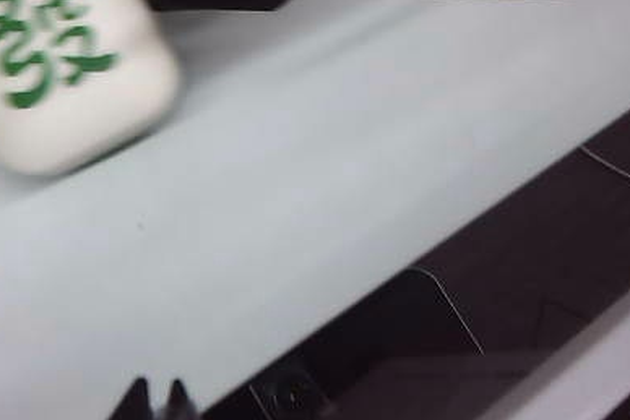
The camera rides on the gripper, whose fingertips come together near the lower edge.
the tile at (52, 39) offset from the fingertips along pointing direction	8.6 in
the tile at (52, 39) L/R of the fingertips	left
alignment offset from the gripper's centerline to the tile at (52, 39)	left: 2.6 in and down: 1.7 in
